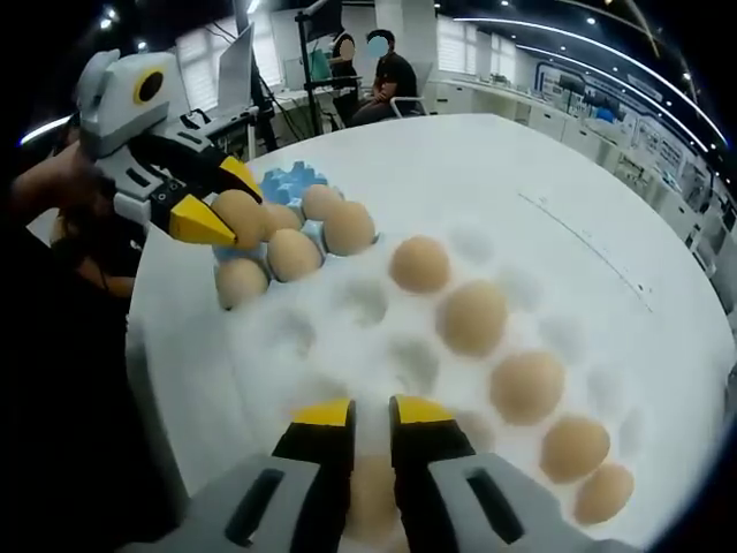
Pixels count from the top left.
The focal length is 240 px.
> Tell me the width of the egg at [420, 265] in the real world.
40 mm
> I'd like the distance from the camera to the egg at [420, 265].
154 mm
